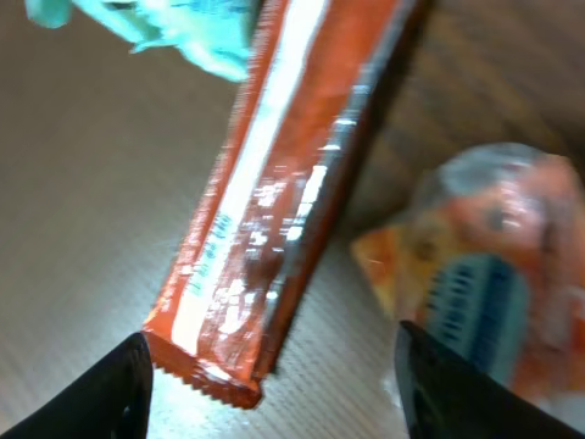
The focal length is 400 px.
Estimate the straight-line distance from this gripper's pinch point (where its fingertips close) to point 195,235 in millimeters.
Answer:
48

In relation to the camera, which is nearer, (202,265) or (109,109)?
(202,265)

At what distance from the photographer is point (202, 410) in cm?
15.3

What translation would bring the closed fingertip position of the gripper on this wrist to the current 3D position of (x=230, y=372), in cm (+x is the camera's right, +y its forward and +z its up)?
(-1.3, 3.4, -1.6)

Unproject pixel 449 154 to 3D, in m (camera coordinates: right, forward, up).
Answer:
(0.046, 0.121, 0.020)

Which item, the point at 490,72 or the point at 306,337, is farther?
the point at 306,337

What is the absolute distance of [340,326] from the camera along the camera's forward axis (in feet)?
0.444

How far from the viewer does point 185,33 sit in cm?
11.2

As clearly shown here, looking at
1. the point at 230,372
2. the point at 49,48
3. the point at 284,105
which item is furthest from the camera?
the point at 49,48

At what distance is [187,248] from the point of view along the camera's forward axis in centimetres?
12.7

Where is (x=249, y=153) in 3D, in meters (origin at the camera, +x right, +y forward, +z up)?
(-0.013, 0.114, 0.019)

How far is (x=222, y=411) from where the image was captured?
0.151m

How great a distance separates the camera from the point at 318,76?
104mm

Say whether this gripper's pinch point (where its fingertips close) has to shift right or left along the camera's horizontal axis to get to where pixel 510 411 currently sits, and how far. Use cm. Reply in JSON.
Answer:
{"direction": "right", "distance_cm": 3.8}

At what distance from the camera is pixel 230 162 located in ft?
0.382

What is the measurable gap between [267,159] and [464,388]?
0.073m

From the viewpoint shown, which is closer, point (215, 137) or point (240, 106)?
point (240, 106)

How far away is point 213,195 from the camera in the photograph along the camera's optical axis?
120 millimetres

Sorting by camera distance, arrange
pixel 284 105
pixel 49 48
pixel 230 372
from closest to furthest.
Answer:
pixel 284 105
pixel 230 372
pixel 49 48

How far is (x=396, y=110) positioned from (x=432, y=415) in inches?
3.30

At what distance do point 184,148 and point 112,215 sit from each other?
1.63 inches

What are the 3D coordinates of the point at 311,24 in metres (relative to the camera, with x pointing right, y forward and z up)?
(0.005, 0.103, 0.051)

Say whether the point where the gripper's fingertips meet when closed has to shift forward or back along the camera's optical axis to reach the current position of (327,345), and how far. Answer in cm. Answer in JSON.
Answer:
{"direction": "forward", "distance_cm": 4.3}

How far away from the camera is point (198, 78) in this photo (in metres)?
0.136

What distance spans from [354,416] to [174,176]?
10.6 centimetres

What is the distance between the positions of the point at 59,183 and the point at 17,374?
0.095m

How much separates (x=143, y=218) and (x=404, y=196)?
9.5cm
